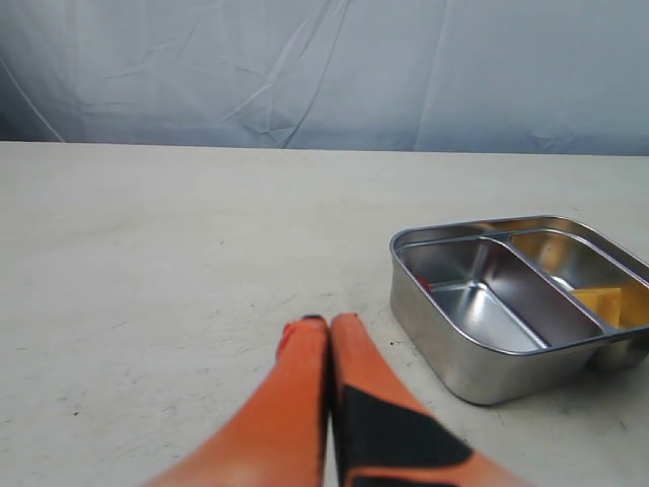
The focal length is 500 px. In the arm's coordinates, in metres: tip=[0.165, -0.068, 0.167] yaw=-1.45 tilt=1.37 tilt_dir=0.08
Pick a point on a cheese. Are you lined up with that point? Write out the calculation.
Cheese: pixel (598, 301)
Spot straight below the gripper: below the picture
Error right in the picture: about 0.252 m
Error up in the picture: about 0.226 m
Picture right, in the arm's axes = (cos(yaw), sin(yaw)) = (cos(-1.45), sin(-1.45)) = (0.121, -0.993)
Picture up, in the arm's axes = (-sin(yaw), cos(yaw)) = (0.993, 0.121)
Move = error right * picture right + error up * picture up = 0.252 * (0.121, -0.993) + 0.226 * (0.993, 0.121) = (0.255, -0.223) m
New position = tip + move = (0.165, -0.068) + (0.255, -0.223) = (0.420, -0.291) m
Distance to move = sqrt(0.255^2 + (-0.223)^2) = 0.339 m
Lined up (within 0.02 m)? 0.339 >= 0.02, so no
